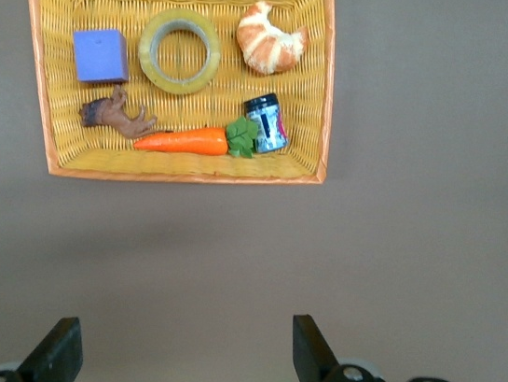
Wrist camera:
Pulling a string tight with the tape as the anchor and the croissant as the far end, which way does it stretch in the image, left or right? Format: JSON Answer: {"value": "right"}
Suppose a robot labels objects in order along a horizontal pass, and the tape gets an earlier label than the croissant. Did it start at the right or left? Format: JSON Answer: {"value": "left"}
